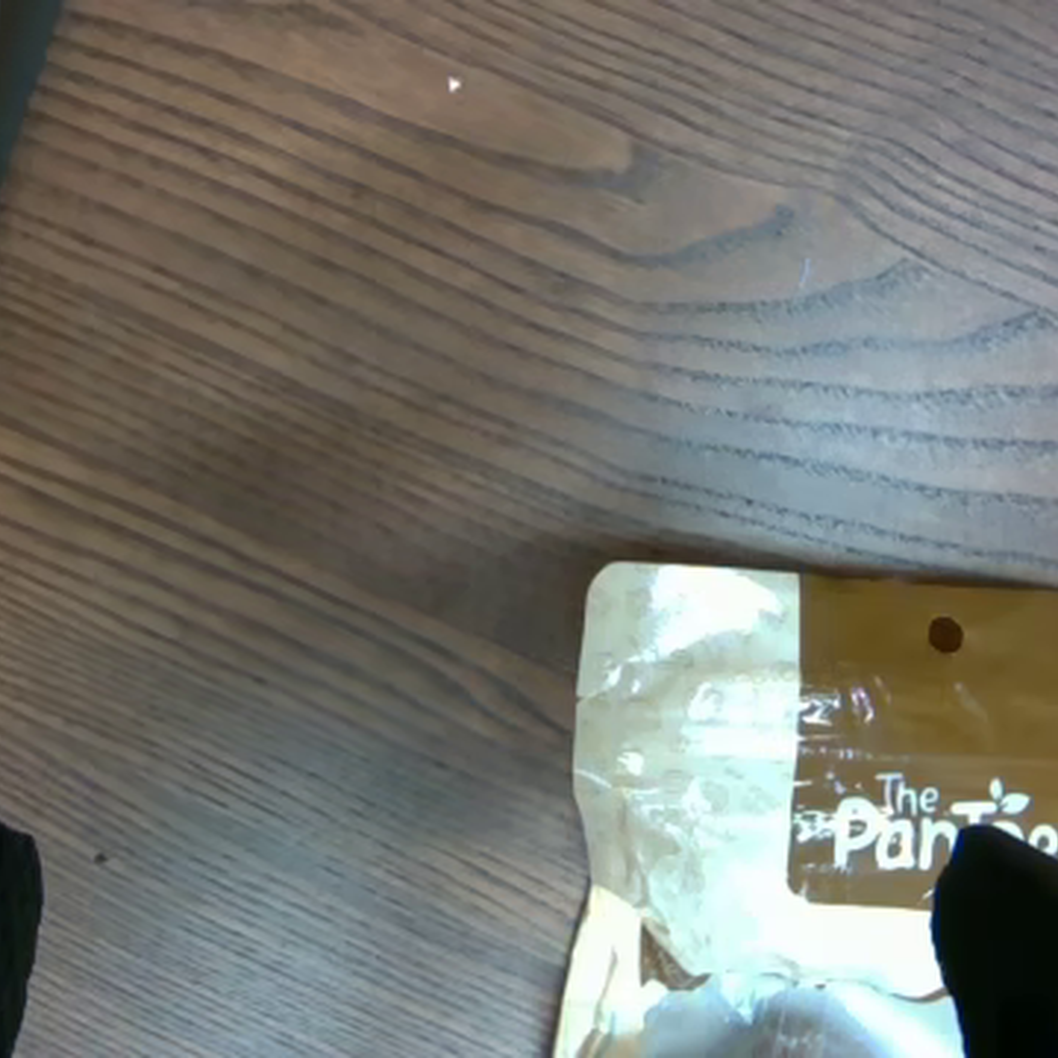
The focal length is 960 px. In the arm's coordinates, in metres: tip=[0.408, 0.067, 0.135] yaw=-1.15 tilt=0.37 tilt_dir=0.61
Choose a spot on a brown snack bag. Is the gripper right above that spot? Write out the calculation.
Brown snack bag: at (827, 718)
Going straight down, the gripper lands at: (511, 614)
Gap right in the picture ≈ 0.064 m
Gap up in the picture ≈ -0.011 m
Picture right, in the arm's axes = (cos(yaw), sin(yaw)) = (cos(-1.15), sin(-1.15)) = (0.408, -0.913)
Picture up, in the arm's axes = (-sin(yaw), cos(yaw)) = (0.913, 0.408)
Move = gap right * picture right + gap up * picture up = 0.064 * (0.408, -0.913) + (-0.011) * (0.913, 0.408) = (0.016, -0.063) m
Target = tip + move = (0.408, 0.067) + (0.016, -0.063) = (0.424, 0.004) m
Distance to move = sqrt(0.016^2 + (-0.063)^2) = 0.065 m
Lined up (within 0.02 m)? 0.065 >= 0.02, so no
